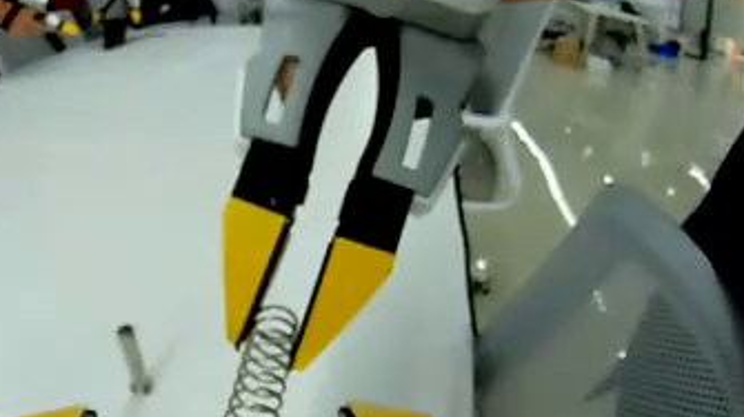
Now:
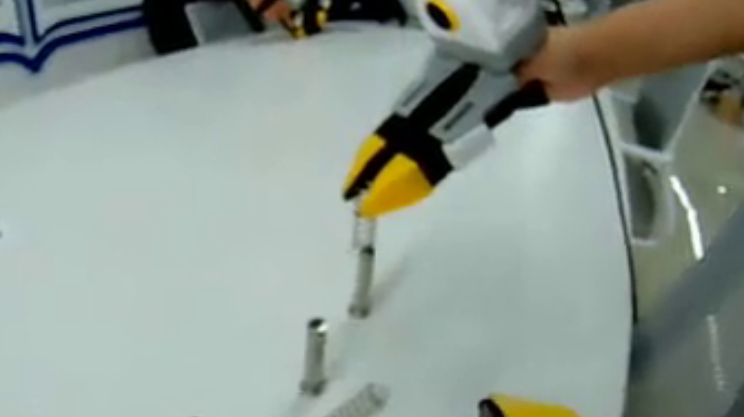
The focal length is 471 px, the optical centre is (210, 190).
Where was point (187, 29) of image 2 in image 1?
out of view
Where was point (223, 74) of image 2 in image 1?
[20, 106]
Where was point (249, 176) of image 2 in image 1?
[32, 230]
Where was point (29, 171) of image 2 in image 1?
out of view
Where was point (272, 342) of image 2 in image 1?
out of view
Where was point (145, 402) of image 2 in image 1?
out of view
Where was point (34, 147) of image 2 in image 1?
out of view
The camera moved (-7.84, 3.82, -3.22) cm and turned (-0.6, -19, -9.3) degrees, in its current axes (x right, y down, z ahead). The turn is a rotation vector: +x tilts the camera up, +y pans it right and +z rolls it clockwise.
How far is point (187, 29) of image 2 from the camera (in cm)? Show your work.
Same point in image 1: out of view, so can't triangulate
Depth: about 154.9 cm
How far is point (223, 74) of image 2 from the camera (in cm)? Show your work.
Same point in image 1: (20, 106)
Lens distortion: too large to triangulate
Depth: about 108.1 cm
